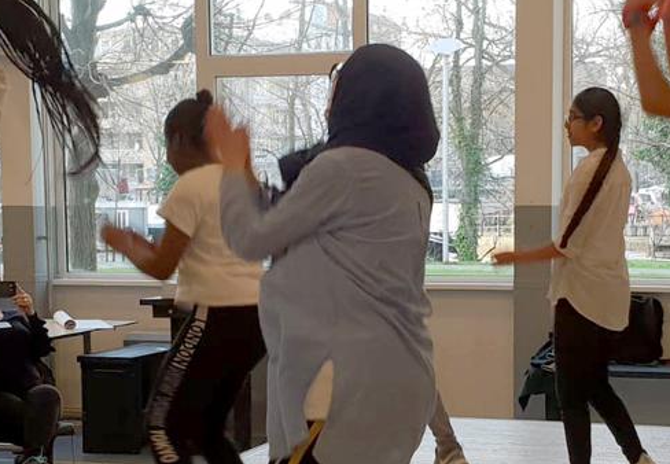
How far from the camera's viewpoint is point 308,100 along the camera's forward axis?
9053mm

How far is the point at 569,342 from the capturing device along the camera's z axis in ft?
14.0

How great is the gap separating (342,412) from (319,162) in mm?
416

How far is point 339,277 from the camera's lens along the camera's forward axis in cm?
228

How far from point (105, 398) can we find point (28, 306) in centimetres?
132

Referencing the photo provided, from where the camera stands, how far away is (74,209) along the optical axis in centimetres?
970

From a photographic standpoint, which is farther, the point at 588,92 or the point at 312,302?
the point at 588,92

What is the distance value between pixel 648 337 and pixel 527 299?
2.59 ft

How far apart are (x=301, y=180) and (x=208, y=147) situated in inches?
56.8

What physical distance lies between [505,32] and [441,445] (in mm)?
4398

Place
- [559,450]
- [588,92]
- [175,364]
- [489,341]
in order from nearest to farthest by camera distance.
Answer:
1. [175,364]
2. [588,92]
3. [559,450]
4. [489,341]

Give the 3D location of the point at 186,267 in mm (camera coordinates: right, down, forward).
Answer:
(-393, 92, 3614)

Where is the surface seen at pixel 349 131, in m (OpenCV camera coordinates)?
(0.02, -0.17, 2.32)

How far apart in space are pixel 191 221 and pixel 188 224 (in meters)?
0.01

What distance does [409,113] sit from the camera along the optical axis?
2.33m

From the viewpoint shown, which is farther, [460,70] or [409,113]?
[460,70]

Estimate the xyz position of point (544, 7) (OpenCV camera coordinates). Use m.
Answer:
(1.23, -1.32, 8.21)

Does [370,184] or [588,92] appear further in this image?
[588,92]

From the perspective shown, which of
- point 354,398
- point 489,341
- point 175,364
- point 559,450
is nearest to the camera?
point 354,398

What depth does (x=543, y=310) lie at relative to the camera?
828cm

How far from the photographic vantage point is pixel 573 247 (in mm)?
4195

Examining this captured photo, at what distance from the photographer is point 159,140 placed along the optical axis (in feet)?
31.1

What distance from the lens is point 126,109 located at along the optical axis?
9492 mm
